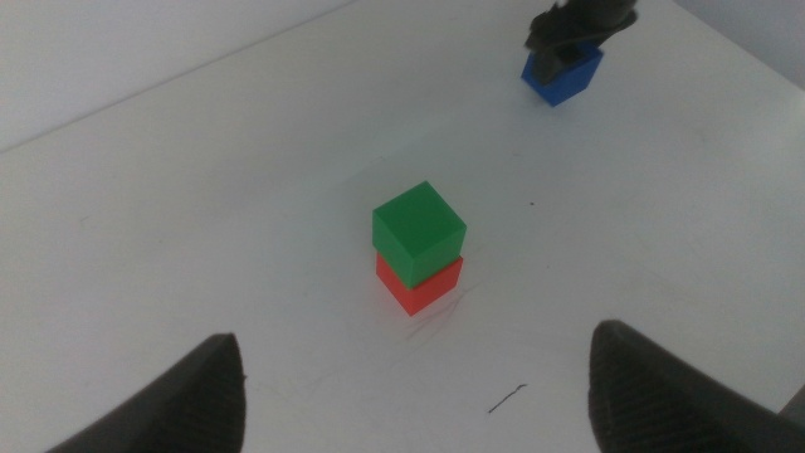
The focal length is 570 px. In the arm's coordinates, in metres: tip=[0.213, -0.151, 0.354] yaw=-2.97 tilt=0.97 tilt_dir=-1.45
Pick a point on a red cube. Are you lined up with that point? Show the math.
Red cube: pixel (425, 287)
Going straight down, the gripper lands: below the picture
Error right in the picture ≈ 0.033 m
Error up in the picture ≈ 0.174 m
Picture right, in the arm's axes = (cos(yaw), sin(yaw)) = (cos(-2.97), sin(-2.97)) = (-0.985, -0.171)
Picture up, in the arm's axes = (-sin(yaw), cos(yaw)) = (0.171, -0.985)
Move = error right × picture right + error up × picture up = 0.033 × (-0.985, -0.171) + 0.174 × (0.171, -0.985) = (-0.003, -0.177) m
Goal = tip + move = (0.213, -0.151) + (-0.003, -0.177) = (0.210, -0.328) m
Distance to move = √((-0.003)² + (-0.177)²) = 0.177 m
Lined up (within 0.02 m)? 0.177 ≥ 0.02, so no
